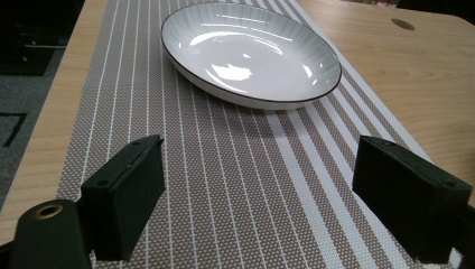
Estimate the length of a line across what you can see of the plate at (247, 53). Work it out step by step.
Real size ≈ 16.9 cm
Edges: (163, 27), (335, 85)
Size in the image = √((335 - 163)² + (85 - 27)²) = 182 px
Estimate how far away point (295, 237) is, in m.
0.152
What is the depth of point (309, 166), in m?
0.191
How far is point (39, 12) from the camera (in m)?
1.257
